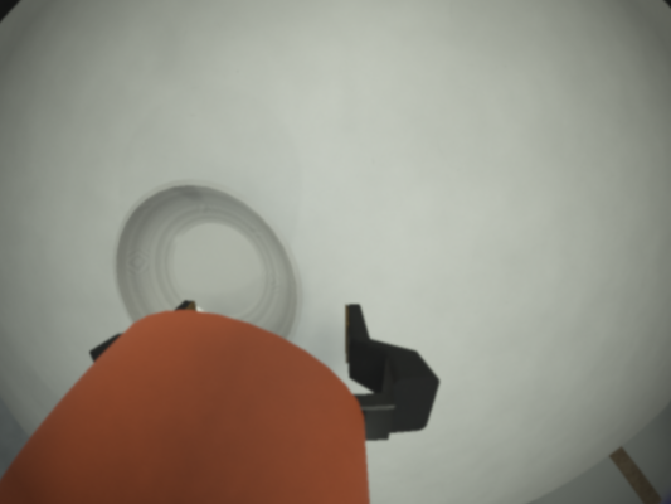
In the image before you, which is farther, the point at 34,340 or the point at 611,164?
the point at 34,340

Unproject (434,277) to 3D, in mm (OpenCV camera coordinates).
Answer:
(66, 17, 181)

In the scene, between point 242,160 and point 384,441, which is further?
point 384,441

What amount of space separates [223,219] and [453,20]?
0.20 meters

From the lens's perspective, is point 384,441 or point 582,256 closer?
point 582,256

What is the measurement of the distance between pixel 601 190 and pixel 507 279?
12.7cm

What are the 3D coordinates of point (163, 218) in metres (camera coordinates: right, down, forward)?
(-0.103, -0.021, 0.148)

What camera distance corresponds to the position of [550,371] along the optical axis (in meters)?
0.22

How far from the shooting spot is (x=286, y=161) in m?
0.16

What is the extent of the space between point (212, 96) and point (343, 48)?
0.08 m

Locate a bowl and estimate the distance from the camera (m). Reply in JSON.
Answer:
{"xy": [207, 257], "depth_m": 0.168}

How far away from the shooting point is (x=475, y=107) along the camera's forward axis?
0.15m

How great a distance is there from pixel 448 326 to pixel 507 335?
6.2 centimetres

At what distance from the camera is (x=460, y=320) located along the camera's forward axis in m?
0.19

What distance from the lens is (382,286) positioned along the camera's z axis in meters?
0.18

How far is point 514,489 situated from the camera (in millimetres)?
310

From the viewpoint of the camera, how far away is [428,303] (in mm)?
186

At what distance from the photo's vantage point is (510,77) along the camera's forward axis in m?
0.14
